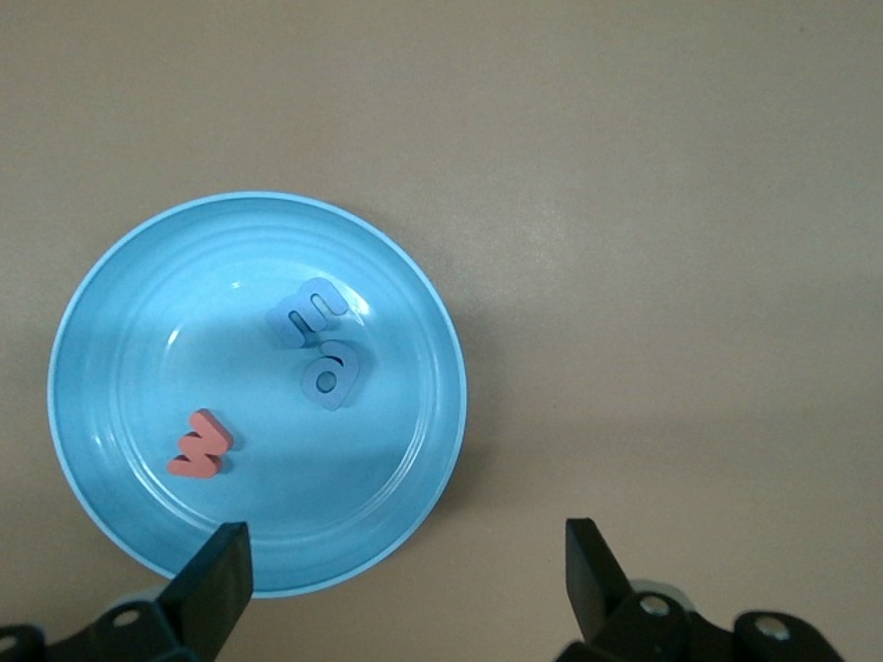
[INFO] range to the blue plate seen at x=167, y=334: 27.1 cm
[INFO] the blue plate offset left or right of the jaws: left: 12.9 cm
